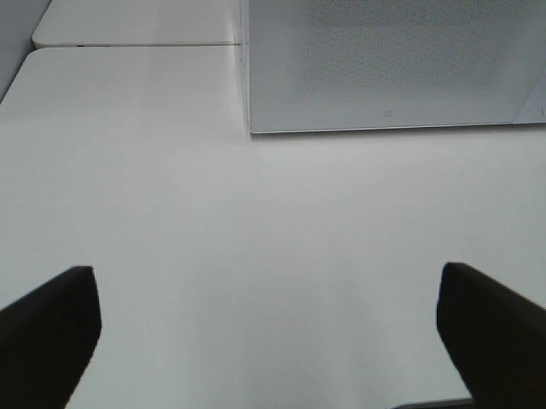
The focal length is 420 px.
For the fingers to line up with the microwave near (385, 59), the hand should shift 5.1 in right.
Along the tool axis, the microwave near (385, 59) sits beyond the tool tip by 14.7 in.
In the tool frame, the up-or-down offset from the tool line to the microwave near (385, 59) is 1.5 in up.
